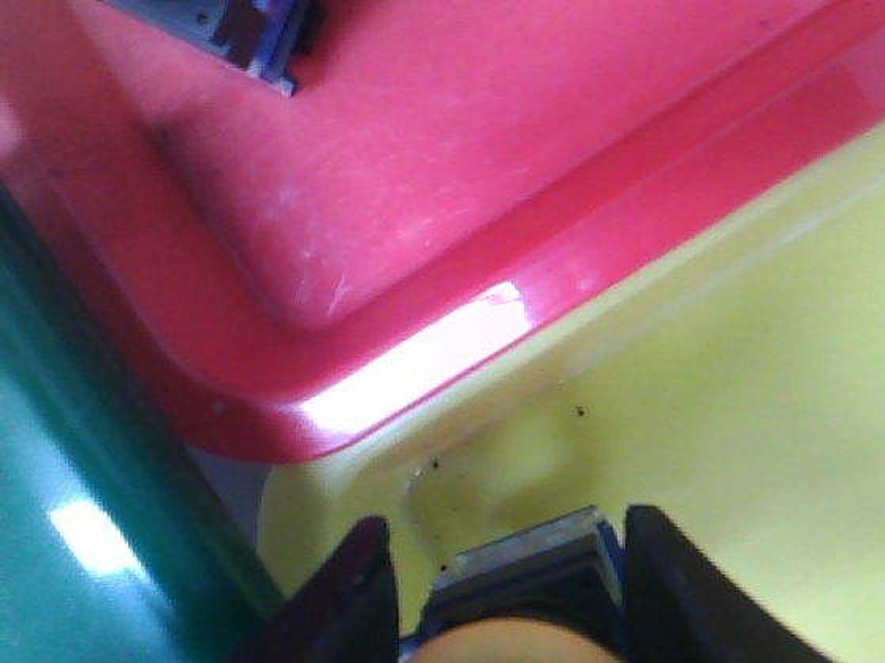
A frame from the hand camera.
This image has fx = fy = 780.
For the yellow tray at [797, 383] to reach the bright red tray at [307, 260], which vertical direction in the image does it need to move?
(A) up
(B) down
Answer:
A
What horizontal direction, left or right, takes the bright red tray at [307, 260] to the yellow tray at [797, 383] in this picture?
(A) left
(B) right
Answer:
B
